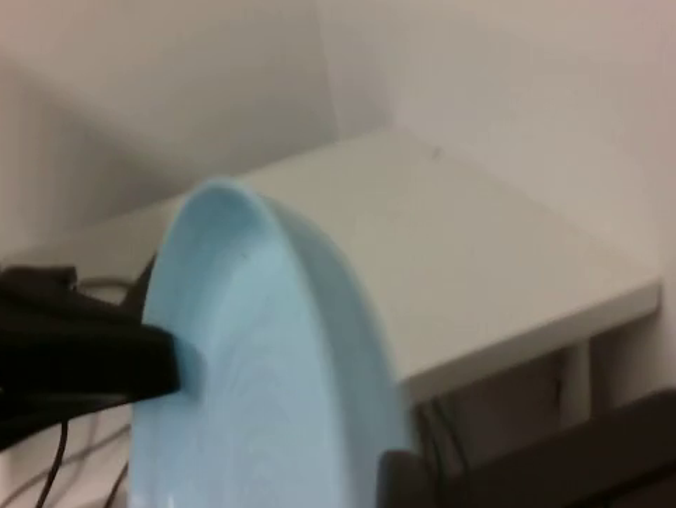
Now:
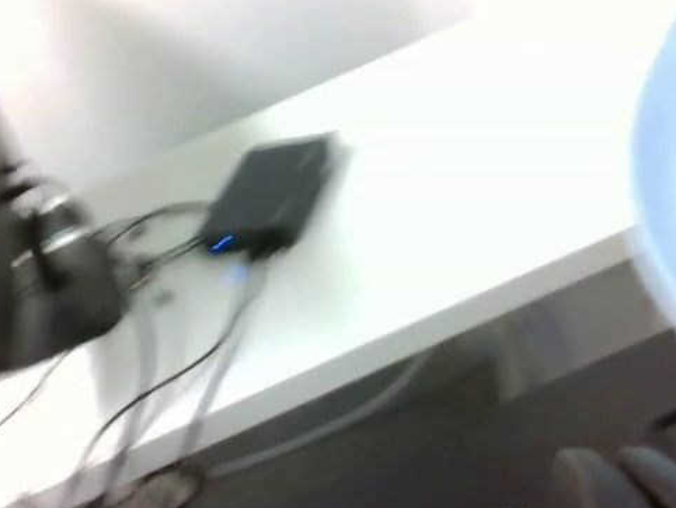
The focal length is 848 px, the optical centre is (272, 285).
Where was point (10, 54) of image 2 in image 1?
out of view
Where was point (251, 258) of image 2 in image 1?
hidden
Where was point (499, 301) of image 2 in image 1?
[420, 386]
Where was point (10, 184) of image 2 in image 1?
out of view
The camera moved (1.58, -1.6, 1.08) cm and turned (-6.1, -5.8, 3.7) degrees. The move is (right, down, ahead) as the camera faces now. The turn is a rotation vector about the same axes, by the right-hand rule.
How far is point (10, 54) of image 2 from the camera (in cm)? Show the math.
Same point in image 1: out of view, so can't triangulate
Depth ≈ 128.7 cm
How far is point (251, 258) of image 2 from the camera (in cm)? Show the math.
Same point in image 1: hidden, so can't triangulate
Depth ≈ 95.4 cm
